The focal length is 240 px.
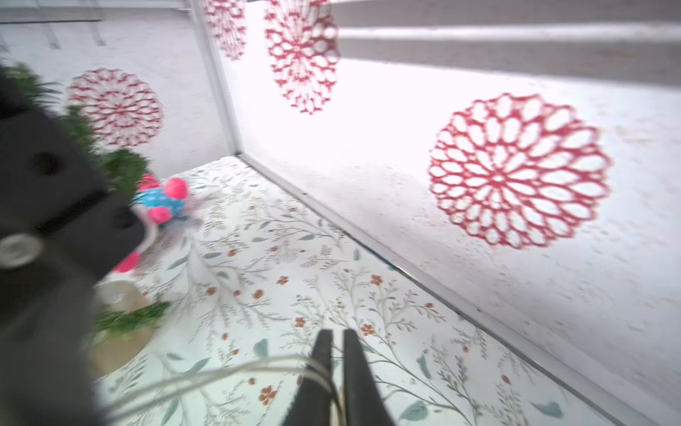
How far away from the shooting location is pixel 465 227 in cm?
32.5

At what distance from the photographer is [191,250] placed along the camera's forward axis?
0.43m

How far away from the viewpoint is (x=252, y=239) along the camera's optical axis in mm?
450

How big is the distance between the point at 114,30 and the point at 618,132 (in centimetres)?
85.6

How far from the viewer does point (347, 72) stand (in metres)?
0.36

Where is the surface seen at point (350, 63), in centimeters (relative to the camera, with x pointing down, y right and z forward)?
(-20.1, 1.9, 35.3)

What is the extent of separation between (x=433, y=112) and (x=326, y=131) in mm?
212

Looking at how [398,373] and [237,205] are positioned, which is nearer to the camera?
[398,373]

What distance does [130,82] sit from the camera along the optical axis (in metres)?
0.58

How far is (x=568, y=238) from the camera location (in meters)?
0.24

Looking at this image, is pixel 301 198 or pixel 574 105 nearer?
pixel 574 105

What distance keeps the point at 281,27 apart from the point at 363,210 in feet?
1.13

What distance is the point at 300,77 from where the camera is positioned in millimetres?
444

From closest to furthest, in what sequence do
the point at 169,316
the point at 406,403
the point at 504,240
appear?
the point at 406,403 < the point at 504,240 < the point at 169,316

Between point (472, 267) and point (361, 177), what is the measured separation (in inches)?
8.69

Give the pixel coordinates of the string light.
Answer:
(228, 372)

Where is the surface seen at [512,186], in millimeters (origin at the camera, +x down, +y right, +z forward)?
(-22, 194, 264)

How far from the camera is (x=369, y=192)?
0.43 m
